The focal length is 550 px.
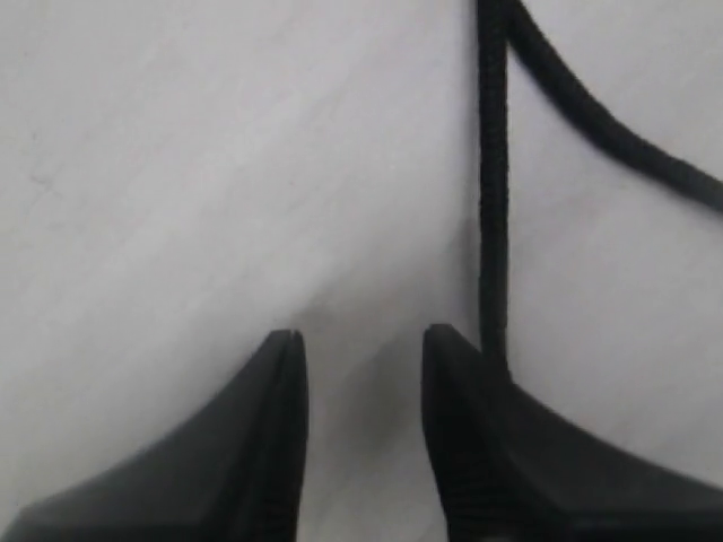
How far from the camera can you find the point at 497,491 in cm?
6.5

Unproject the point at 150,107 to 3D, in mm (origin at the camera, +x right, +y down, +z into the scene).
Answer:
(-53, -35, 142)

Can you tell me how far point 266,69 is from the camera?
0.14 metres

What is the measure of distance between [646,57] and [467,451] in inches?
4.15

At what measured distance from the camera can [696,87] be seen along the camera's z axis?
0.440 ft

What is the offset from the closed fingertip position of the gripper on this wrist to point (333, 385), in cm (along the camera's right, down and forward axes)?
(-0.8, 0.5, 2.6)

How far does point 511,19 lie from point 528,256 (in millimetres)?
57

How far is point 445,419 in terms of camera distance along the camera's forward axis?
0.320 ft

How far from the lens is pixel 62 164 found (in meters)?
0.14

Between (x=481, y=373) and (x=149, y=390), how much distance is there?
0.315 ft

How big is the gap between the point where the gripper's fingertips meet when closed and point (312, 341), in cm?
3.0

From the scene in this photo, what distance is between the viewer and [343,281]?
0.14m

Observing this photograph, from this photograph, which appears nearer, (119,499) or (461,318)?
(119,499)

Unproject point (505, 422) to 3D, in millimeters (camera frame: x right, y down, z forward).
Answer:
(20, 24, 77)

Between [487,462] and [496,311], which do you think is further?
[496,311]

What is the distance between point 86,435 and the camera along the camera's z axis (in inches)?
5.92

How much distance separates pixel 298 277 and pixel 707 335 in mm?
103

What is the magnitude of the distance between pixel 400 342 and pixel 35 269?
98mm

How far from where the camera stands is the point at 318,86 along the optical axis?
5.48 inches

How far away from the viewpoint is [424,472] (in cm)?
14.6

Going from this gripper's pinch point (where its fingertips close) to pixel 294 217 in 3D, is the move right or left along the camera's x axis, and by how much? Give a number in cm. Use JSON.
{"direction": "left", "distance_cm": 1.9}

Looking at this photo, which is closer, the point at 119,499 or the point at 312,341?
the point at 119,499

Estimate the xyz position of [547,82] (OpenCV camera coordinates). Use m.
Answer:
(0.045, -0.039, 0.135)

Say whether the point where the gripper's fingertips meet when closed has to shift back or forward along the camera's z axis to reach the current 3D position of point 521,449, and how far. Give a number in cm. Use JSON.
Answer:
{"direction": "back", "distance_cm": 5.1}

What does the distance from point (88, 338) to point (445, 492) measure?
0.10m
